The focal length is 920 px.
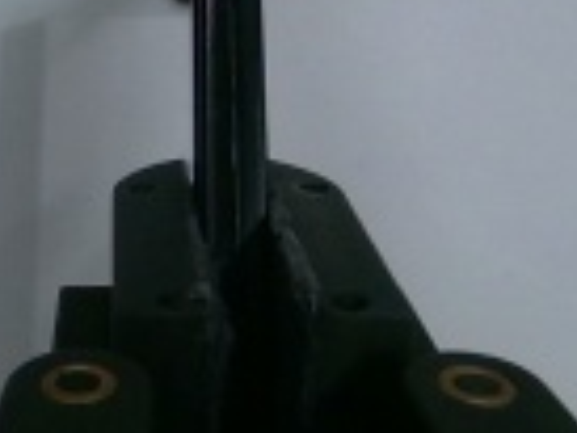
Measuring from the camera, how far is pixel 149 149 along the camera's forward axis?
0.138 m

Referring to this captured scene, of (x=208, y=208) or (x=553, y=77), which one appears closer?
(x=208, y=208)

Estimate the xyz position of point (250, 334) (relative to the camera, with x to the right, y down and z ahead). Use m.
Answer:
(-0.004, 0.012, 0.094)

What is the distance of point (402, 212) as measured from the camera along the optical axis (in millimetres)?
144

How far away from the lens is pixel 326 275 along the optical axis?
0.085m

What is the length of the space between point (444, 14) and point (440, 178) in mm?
28

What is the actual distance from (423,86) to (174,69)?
3.9 centimetres

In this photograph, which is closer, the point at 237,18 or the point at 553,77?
the point at 237,18

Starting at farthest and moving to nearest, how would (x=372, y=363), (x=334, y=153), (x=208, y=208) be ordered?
(x=334, y=153) > (x=208, y=208) > (x=372, y=363)

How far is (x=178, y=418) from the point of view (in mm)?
79

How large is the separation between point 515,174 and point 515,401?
0.256 feet

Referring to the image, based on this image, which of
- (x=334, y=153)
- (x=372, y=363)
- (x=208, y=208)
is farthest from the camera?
(x=334, y=153)

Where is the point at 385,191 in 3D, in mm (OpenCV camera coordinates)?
(14, -4, 144)

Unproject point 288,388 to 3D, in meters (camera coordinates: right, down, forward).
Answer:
(0.000, 0.015, 0.083)

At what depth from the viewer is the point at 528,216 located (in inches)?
5.79

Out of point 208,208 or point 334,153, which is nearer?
point 208,208

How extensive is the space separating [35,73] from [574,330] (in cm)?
9.0

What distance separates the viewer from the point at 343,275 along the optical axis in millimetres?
85

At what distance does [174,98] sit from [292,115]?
0.061ft

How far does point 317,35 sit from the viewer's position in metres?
0.149

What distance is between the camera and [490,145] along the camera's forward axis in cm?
14.9

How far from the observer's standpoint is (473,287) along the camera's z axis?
14.3cm

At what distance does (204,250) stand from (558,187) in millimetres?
76
